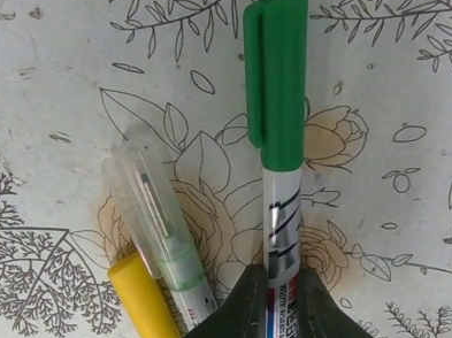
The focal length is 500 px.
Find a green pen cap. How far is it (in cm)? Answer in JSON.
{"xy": [275, 16], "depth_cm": 10.7}
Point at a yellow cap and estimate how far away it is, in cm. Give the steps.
Pixel: (136, 287)
Edge pixels: (128, 312), (162, 295)
Apparent size = √((162 - 128)² + (312 - 295)²) = 38 px
True size ≈ 1.1 cm
Depth = focal length × true size / apparent size = 500 × 1.1 / 38 = 14.5 cm
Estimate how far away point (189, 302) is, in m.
0.144
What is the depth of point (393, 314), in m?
0.157
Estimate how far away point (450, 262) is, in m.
0.147
